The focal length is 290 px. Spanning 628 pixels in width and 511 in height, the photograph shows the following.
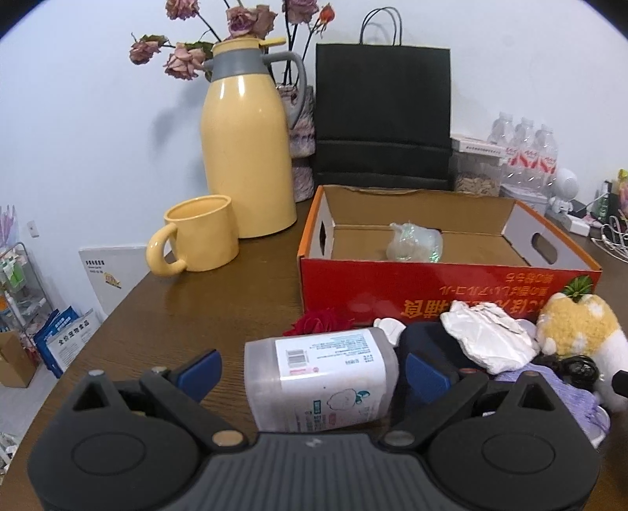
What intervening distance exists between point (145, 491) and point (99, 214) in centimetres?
106.8

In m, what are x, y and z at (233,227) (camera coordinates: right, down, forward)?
(-0.110, -0.076, 0.380)

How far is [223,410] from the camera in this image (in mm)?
195

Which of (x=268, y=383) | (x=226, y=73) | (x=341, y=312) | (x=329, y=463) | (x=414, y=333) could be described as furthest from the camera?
(x=226, y=73)

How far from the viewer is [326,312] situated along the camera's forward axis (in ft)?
0.758

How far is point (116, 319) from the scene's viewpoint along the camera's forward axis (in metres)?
0.288

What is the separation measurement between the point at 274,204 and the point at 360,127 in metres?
0.228

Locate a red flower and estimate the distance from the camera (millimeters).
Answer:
(322,320), 223 millimeters

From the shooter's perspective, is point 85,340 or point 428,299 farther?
point 85,340

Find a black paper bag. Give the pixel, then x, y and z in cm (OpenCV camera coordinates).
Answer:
(383,114), at (12.5, -30.9, 45.9)

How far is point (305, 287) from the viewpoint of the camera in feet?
0.800

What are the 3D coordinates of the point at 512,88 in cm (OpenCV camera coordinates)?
(45.8, -45.1, 44.1)

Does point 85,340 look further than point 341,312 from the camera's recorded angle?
Yes

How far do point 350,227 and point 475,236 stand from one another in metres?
0.209

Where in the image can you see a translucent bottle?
(322, 377)

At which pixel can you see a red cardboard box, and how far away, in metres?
[451,291], 0.230 metres

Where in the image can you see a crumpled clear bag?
(414, 242)

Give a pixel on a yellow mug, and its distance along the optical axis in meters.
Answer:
(200, 240), 0.342 meters

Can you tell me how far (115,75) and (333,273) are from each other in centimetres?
88.3

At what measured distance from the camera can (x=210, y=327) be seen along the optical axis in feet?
0.904

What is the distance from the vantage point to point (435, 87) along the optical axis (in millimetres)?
404

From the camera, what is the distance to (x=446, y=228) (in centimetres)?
43.0

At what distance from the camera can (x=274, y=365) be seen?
147mm
